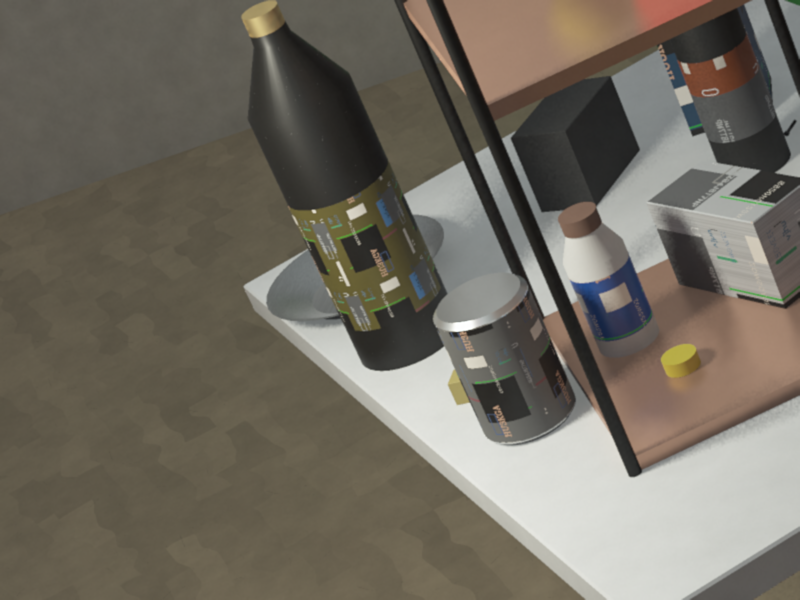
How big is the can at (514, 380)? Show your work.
Real size: about 12.7 cm
Edges: (470, 280), (540, 437)
Apparent size = sqrt((540 - 470)^2 + (437 - 280)^2) = 172 px
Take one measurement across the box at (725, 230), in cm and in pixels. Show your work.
Real size: about 9.6 cm
Edges: (716, 292), (736, 166)
Apparent size = sqrt((736 - 716)^2 + (292 - 166)^2) = 128 px
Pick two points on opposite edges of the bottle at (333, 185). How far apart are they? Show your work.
Real size: about 8.7 cm
Edges: (288, 206), (388, 160)
Apparent size = sqrt((388 - 288)^2 + (206 - 160)^2) = 110 px
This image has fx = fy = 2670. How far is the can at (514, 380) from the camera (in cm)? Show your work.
Distance from the camera = focal length * real size / apparent size = 2670 * 12.7 / 172 = 197.1 cm
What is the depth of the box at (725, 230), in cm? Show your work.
Distance from the camera = focal length * real size / apparent size = 2670 * 9.6 / 128 = 200.2 cm
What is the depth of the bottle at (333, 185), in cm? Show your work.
Distance from the camera = focal length * real size / apparent size = 2670 * 8.7 / 110 = 211.2 cm
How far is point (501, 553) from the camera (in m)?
3.46
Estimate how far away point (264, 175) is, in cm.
489.8
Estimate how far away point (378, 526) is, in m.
3.64
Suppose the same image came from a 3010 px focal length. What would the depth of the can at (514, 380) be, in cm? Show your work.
Distance from the camera = focal length * real size / apparent size = 3010 * 12.7 / 172 = 222.2 cm
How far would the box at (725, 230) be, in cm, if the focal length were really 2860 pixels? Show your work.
Distance from the camera = focal length * real size / apparent size = 2860 * 9.6 / 128 = 214.5 cm
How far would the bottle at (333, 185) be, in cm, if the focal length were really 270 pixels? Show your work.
Distance from the camera = focal length * real size / apparent size = 270 * 8.7 / 110 = 21.4 cm
